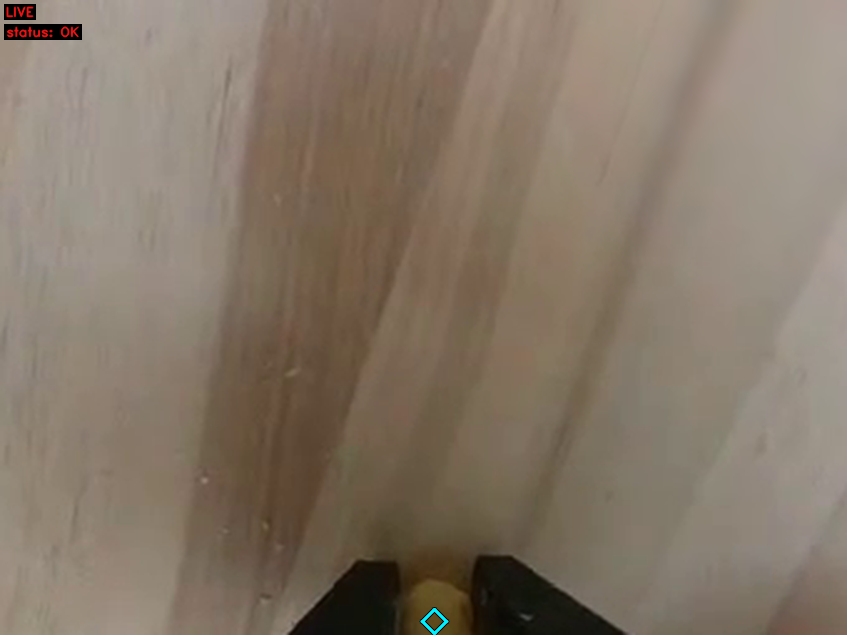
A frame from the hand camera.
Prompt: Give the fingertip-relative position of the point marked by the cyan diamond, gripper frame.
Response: left: 0.2 centimeters, down: 0.2 centimeters, back: 0.8 centimeters

